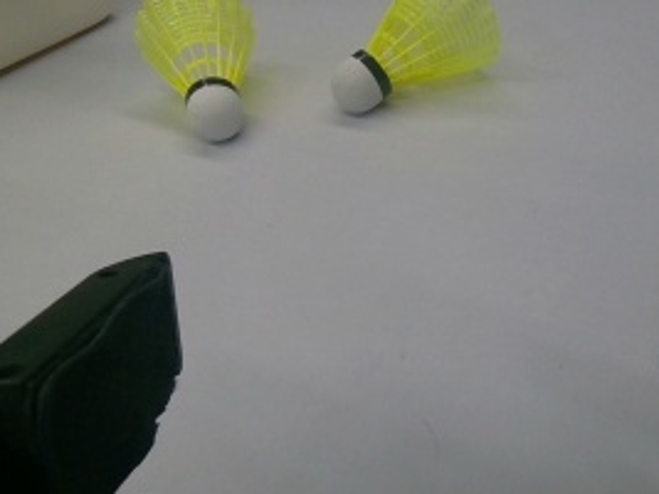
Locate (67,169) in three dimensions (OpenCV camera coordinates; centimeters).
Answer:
(-12.9, -3.9, 27.5)

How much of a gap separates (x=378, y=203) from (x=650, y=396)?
4.61 inches

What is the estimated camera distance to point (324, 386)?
0.157 m

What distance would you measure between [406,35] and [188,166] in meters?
0.121

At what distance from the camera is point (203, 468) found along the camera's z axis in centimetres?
14.5

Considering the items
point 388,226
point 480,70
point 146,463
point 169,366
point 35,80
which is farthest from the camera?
point 35,80

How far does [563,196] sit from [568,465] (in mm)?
108

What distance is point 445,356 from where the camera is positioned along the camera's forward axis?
15.7cm

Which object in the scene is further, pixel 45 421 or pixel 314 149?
pixel 314 149

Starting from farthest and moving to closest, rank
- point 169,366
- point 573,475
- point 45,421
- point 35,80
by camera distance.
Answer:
point 35,80
point 573,475
point 169,366
point 45,421

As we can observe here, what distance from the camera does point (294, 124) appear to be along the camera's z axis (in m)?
0.272

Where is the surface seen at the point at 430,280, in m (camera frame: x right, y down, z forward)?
(0.035, 0.011, 0.180)

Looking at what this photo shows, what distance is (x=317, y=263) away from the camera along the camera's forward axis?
0.196 meters

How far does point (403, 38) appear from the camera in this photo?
0.830 feet

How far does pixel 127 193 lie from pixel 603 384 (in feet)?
0.679

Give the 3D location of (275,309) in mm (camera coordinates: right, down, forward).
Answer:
(-18, 21, 183)

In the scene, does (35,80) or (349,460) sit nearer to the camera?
(349,460)

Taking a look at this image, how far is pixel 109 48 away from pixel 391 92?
227 millimetres

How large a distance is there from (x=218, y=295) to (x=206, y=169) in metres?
0.084

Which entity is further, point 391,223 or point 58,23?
point 58,23

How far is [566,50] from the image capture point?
0.289 m

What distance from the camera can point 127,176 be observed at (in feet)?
0.857

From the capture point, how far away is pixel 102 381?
7.1cm
